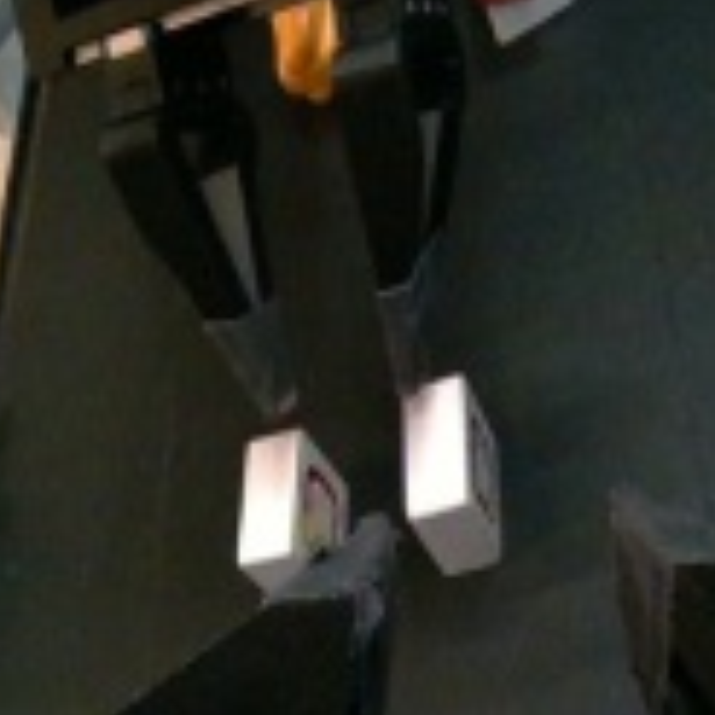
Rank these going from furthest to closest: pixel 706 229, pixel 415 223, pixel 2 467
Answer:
pixel 2 467, pixel 706 229, pixel 415 223

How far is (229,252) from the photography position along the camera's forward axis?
10.14 inches

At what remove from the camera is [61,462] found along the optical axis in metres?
0.437

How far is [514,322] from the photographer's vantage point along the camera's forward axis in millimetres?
347

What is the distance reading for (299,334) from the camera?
40.0 cm

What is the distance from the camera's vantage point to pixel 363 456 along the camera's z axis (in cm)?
35.9

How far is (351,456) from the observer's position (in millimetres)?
361

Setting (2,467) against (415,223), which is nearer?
(415,223)

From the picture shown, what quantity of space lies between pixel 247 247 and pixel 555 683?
140 millimetres

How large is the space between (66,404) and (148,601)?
0.349 ft

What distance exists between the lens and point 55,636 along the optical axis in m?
0.395

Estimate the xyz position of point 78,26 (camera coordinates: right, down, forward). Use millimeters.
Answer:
(-67, -60, 235)

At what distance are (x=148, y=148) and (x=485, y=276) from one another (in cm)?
16.1

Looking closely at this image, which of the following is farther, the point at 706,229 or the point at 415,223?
the point at 706,229

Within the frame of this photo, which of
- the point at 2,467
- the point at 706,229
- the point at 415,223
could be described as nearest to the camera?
the point at 415,223

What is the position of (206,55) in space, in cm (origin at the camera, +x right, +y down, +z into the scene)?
(-3.9, -5.9, 24.9)

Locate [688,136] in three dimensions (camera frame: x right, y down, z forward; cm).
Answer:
(12.8, -6.4, 34.5)

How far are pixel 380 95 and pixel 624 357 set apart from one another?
0.142 meters

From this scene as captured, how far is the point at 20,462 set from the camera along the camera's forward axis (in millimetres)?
450

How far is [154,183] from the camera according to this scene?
0.801 feet

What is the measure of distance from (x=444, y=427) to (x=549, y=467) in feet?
0.159

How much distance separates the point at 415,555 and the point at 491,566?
1.17 inches
